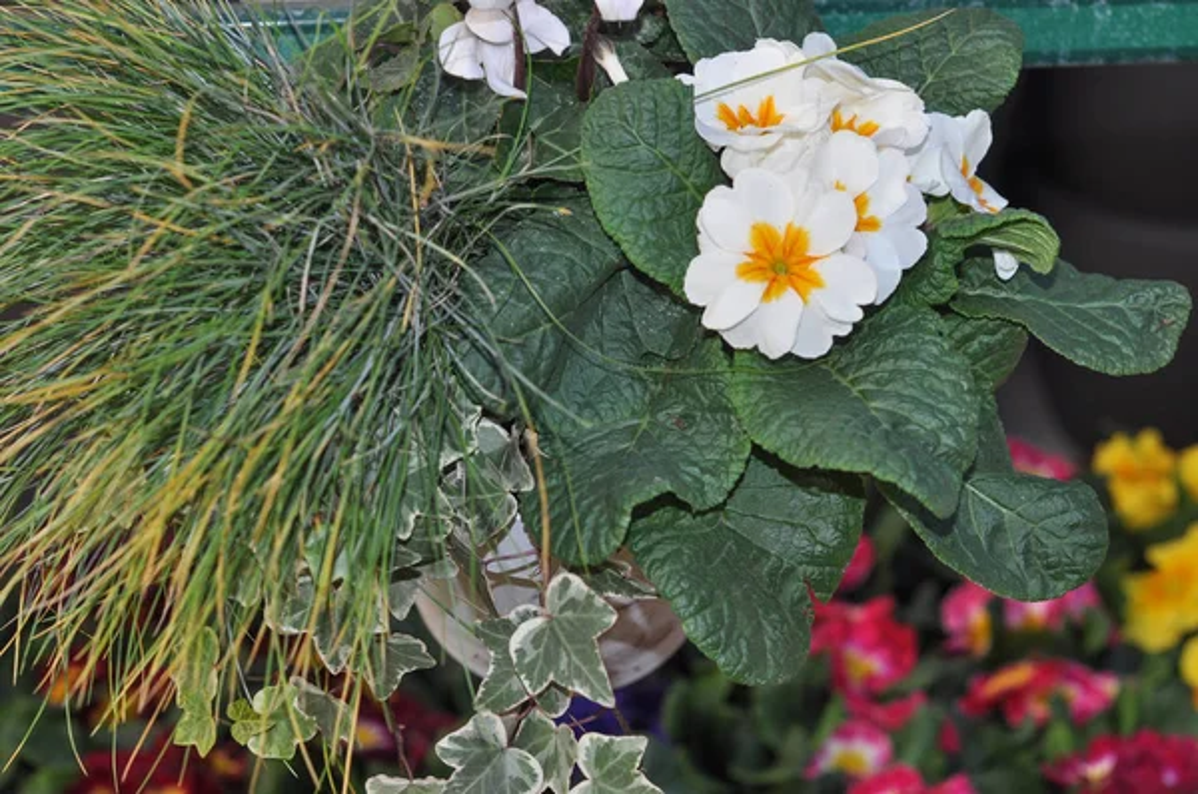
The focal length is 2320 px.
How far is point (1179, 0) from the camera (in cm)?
84.9
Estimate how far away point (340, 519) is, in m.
0.631
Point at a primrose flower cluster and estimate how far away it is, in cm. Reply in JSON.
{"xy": [819, 190], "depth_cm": 66.3}
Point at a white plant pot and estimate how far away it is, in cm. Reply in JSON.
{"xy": [524, 587], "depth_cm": 73.3}
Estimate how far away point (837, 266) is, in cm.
66.0
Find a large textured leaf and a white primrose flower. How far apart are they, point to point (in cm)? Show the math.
Large textured leaf: at (633, 419), depth ≈ 68.5 cm
White primrose flower: at (779, 266), depth ≈ 66.7 cm
Offset in the image plane ≈ 6.1 cm
Depth offset = 68.5 − 66.7 = 1.8 cm
Total distance = √(offset in the image plane² + depth offset²) = √(6.1² + 1.8²) = 6.4 cm
